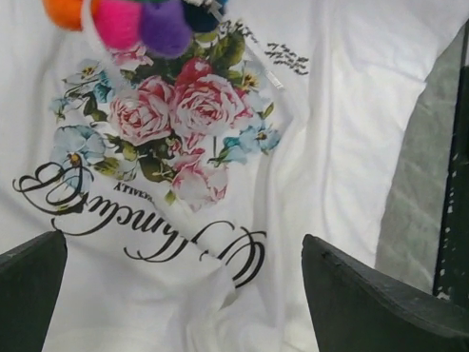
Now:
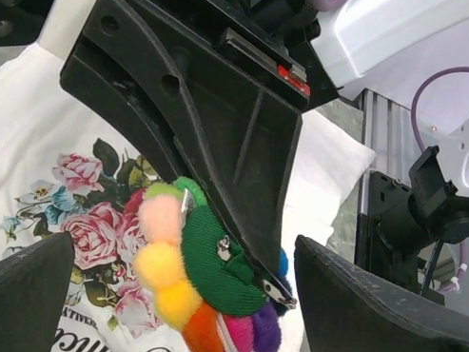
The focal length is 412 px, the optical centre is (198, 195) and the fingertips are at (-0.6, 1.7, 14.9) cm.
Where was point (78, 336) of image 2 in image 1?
[133, 209]
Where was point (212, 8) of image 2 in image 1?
out of view
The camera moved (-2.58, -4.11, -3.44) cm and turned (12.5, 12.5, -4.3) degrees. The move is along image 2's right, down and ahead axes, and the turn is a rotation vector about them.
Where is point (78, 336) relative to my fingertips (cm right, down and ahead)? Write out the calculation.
In image 1: (133, 209)
Lens distortion: small
With the camera's turn undone = (133, 209) rotated by (-12.5, -12.5, 4.3) degrees = (27, 296)
Shift in x = 27 - 78 = -51 px
Pixels from centre = 27 - 198 = -171 px
Depth = (focal length × move right - pixels from centre × move ahead) / shift = (412 × (-2.58) - (-171) × (-3.44)) / (-51) = (-1062.96 - 588.24) / (-51) = -1651.2 / (-51) = 32.4 cm
Right of the camera = (x - centre x) × depth / focal length = (78 - 198) × 32.4 / 412 = -9.4 cm
Down from the camera = (y - centre y) × depth / focal length = (336 - 195) × 32.4 / 412 = 11.1 cm
From the fingertips = (right, down, depth) - fingertips = (-9.4, 11.1, 32.4) - (-0.6, 1.7, 14.9) = (-8.8, 9.4, 17.5) cm
If I closed now, would that point be between the fingertips? no
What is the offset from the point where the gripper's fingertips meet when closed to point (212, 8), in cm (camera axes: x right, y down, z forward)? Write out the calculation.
In image 1: out of view, so can't triangulate
Depth by eye ≈ 17.4 cm
Right of the camera = (x - centre x) × depth / focal length = (212 - 198) × 17.4 / 412 = 0.6 cm
Down from the camera = (y - centre y) × depth / focal length = (8 - 195) × 17.4 / 412 = -7.9 cm
From the fingertips = (right, down, depth) - fingertips = (0.6, -7.9, 17.4) - (-0.6, 1.7, 14.9) = (1.2, -9.6, 2.5) cm
If I closed now, would that point be between the fingertips? no
